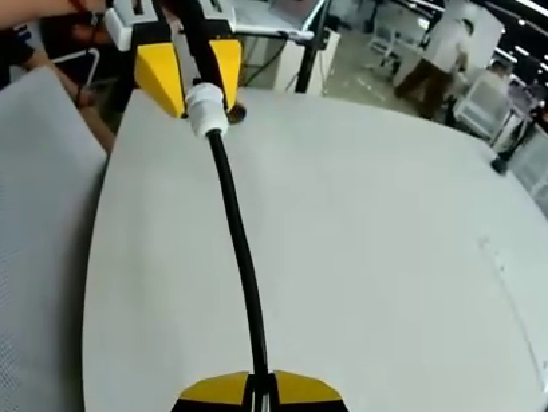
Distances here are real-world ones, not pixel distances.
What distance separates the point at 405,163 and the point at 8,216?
0.608 metres

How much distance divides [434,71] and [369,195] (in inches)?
137.57

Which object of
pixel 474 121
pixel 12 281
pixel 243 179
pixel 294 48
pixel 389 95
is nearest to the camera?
pixel 12 281

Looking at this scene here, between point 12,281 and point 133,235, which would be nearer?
point 12,281

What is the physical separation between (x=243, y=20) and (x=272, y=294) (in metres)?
0.553

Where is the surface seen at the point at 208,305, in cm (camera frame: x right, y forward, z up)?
(-5.7, 23.5, -8.7)

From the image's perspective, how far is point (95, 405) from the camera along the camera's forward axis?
146mm

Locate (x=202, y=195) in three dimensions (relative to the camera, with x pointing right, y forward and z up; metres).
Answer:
(-0.083, 0.330, 0.013)

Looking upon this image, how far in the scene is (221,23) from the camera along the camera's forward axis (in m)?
0.158

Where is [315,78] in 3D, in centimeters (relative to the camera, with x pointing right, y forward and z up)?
(30.2, 185.3, 89.9)

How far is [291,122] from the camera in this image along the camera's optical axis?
0.507m

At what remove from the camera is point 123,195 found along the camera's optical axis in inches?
11.93

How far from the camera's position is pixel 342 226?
34.5 cm

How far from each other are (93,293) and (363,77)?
4.373 meters

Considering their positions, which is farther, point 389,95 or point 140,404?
point 389,95

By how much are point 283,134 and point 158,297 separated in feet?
1.094

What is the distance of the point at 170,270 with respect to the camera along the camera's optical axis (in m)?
0.251

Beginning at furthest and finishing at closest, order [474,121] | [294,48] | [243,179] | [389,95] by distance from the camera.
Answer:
1. [389,95]
2. [474,121]
3. [294,48]
4. [243,179]

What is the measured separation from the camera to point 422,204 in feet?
1.411

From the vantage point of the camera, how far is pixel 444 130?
30.25 inches

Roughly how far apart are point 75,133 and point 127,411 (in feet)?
1.044

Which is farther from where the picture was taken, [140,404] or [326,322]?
[326,322]

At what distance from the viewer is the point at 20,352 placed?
131 millimetres
